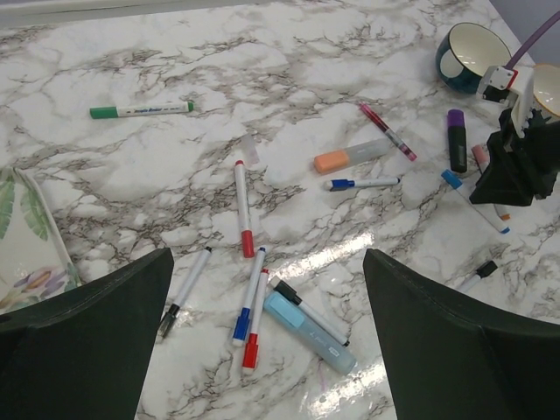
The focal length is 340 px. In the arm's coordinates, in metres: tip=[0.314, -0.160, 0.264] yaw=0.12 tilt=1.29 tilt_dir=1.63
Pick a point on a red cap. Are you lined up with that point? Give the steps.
Red cap: at (248, 245)
Spot straight below the gripper: (229, 320)
Gap right in the image ≈ 0.016 m
Gap up in the image ≈ 0.083 m
Image right, in the arm's axes = (cos(yaw), sin(yaw)) = (cos(0.12), sin(0.12)) = (0.993, 0.120)
Image up, in the arm's axes = (-sin(yaw), cos(yaw)) = (-0.120, 0.993)
Move = gap right * image right + gap up * image up = 0.016 * (0.993, 0.120) + 0.083 * (-0.120, 0.993) = (0.006, 0.084) m
New position = tip + move = (0.314, -0.160) + (0.006, 0.084) = (0.320, -0.076) m
Distance to move = sqrt(0.006^2 + 0.084^2) = 0.084 m
Lined up (within 0.02 m)? 0.084 >= 0.02, so no
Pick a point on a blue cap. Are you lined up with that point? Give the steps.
Blue cap: at (241, 325)
Spot straight below the gripper: (229, 320)
Gap right in the image ≈ 0.013 m
Gap up in the image ≈ -0.006 m
Image right, in the arm's axes = (cos(yaw), sin(yaw)) = (cos(0.12), sin(0.12)) = (0.993, 0.120)
Image up, in the arm's axes = (-sin(yaw), cos(yaw)) = (-0.120, 0.993)
Move = gap right * image right + gap up * image up = 0.013 * (0.993, 0.120) + (-0.006) * (-0.120, 0.993) = (0.014, -0.004) m
New position = tip + move = (0.314, -0.160) + (0.014, -0.004) = (0.328, -0.164) m
Distance to move = sqrt(0.014^2 + (-0.004)^2) = 0.015 m
Lined up (within 0.02 m)? 0.015 < 0.02, so yes
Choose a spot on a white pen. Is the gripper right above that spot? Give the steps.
White pen: at (170, 317)
Spot straight below the gripper: (229, 320)
Gap right in the image ≈ -0.060 m
Gap up in the image ≈ 0.000 m
Image right, in the arm's axes = (cos(yaw), sin(yaw)) = (cos(0.12), sin(0.12)) = (0.993, 0.120)
Image up, in the arm's axes = (-sin(yaw), cos(yaw)) = (-0.120, 0.993)
Move = gap right * image right + gap up * image up = -0.060 * (0.993, 0.120) + 0.000 * (-0.120, 0.993) = (-0.060, -0.007) m
New position = tip + move = (0.314, -0.160) + (-0.060, -0.007) = (0.254, -0.167) m
Distance to move = sqrt((-0.060)^2 + (-0.007)^2) = 0.060 m
Lined up (within 0.02 m)? 0.060 >= 0.02, so no
